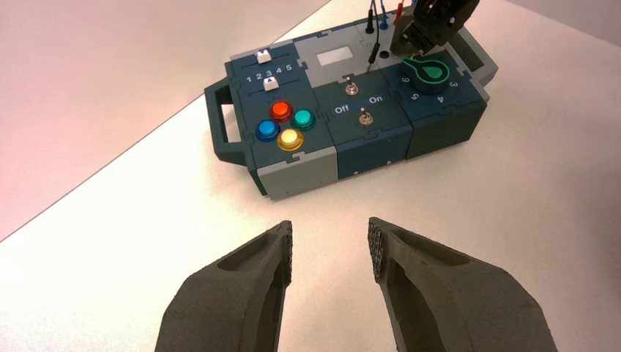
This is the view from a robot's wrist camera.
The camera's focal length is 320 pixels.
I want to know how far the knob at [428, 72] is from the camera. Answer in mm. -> It's roughly 399 millimeters from the lens.
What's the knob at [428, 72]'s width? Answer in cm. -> Close to 5.0 centimeters.
